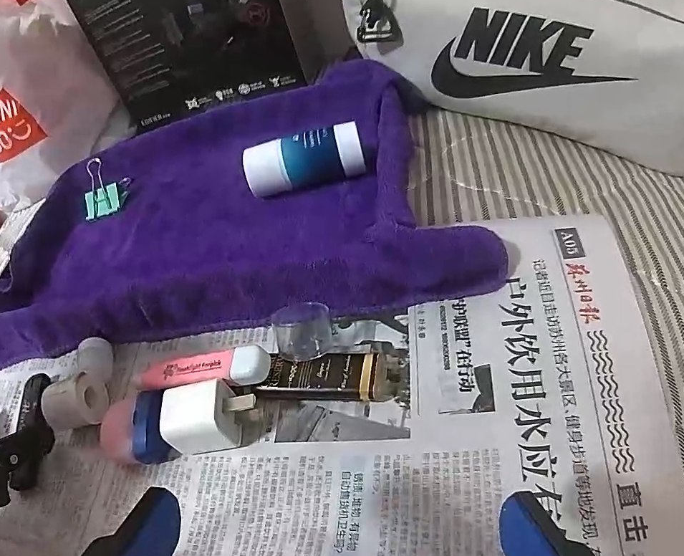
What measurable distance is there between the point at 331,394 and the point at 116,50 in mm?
440

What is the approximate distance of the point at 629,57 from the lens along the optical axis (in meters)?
0.209

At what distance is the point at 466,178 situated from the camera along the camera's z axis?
277 millimetres

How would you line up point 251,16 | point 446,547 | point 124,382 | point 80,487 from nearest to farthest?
point 446,547 < point 80,487 < point 124,382 < point 251,16

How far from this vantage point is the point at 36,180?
435mm

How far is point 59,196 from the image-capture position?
1.215 ft

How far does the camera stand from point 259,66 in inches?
16.36

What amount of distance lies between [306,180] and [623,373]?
0.213m

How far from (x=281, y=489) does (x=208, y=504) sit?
35mm

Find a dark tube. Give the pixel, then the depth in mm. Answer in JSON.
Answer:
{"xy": [331, 375], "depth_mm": 188}

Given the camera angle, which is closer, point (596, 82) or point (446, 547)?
point (446, 547)

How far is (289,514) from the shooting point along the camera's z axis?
0.516 ft

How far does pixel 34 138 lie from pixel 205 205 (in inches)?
10.52

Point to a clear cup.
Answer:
(300, 327)

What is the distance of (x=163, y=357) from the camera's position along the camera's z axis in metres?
0.232

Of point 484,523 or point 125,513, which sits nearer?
point 484,523

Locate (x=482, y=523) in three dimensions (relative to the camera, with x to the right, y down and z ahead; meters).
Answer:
(0.052, 0.087, 0.137)

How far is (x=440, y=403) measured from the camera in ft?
0.578

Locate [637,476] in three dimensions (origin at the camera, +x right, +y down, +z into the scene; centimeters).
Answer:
(11.7, 7.1, 13.2)
